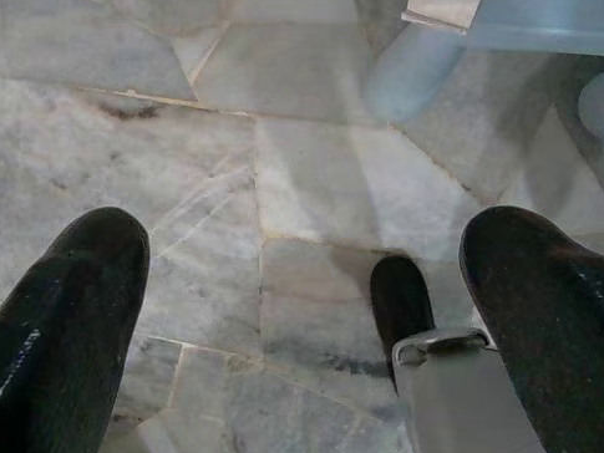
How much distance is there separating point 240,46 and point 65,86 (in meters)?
0.250

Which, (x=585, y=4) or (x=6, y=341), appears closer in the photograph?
(x=6, y=341)

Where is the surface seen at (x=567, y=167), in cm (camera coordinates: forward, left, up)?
(65.0, -33.0, 7.4)

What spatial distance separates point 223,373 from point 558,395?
0.643 metres

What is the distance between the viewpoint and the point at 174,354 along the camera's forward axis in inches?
26.84

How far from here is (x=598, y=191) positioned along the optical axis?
0.651 metres

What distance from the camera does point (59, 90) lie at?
67.5 centimetres

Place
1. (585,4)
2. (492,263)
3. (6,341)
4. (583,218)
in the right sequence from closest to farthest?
1. (6,341)
2. (492,263)
3. (585,4)
4. (583,218)

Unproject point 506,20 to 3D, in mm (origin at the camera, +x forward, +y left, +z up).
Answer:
(356, -143, 144)

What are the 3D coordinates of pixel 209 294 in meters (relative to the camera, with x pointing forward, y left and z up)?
(0.675, 0.122, -0.090)

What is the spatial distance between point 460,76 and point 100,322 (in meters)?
0.648

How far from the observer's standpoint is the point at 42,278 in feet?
0.229

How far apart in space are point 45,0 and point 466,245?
754 mm

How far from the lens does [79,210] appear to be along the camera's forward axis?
0.682 m

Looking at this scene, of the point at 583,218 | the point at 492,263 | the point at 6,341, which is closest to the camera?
the point at 6,341

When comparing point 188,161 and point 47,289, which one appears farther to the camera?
point 188,161

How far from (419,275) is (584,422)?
1.940 ft

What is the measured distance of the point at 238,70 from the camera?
0.660m

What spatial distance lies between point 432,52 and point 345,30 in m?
0.242

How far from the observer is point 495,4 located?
356mm

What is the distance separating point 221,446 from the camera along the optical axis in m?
0.685

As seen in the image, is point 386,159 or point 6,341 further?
point 386,159

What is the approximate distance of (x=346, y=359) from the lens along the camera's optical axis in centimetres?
67.1
